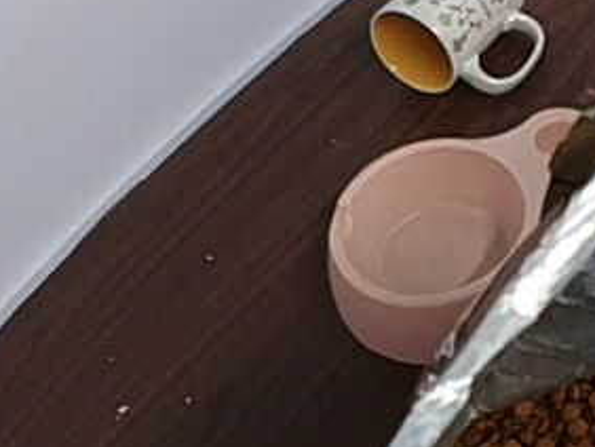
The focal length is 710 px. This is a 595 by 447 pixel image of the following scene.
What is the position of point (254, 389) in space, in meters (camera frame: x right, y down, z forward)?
(-0.031, 0.112, 0.477)

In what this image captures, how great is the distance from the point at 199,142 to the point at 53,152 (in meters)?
0.138

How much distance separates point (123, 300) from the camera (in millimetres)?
571

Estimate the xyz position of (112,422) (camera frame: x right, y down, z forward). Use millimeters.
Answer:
(-139, 144, 501)

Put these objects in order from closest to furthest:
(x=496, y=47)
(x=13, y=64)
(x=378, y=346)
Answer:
(x=378, y=346), (x=13, y=64), (x=496, y=47)

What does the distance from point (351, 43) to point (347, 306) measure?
32.4 cm

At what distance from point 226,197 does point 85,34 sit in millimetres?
191

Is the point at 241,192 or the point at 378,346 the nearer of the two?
the point at 378,346

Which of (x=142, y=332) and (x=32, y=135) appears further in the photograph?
(x=32, y=135)

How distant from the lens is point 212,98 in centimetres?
70.4

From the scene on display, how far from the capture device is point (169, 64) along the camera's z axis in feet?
2.184

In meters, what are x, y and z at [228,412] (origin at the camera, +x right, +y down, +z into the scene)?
(-0.049, 0.127, 0.472)

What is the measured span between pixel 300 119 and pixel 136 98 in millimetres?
159

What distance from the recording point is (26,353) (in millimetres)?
577

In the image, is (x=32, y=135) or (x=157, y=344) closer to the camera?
(x=157, y=344)

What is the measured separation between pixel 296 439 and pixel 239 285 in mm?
139

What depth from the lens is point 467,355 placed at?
97 millimetres

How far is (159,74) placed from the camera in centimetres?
66.3

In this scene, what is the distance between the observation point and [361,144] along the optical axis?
588mm

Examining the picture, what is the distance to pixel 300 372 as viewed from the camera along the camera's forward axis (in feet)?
1.546

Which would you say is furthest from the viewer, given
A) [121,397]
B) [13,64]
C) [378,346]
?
[13,64]

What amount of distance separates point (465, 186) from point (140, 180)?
0.318 meters

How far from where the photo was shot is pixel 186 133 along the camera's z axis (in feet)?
2.241
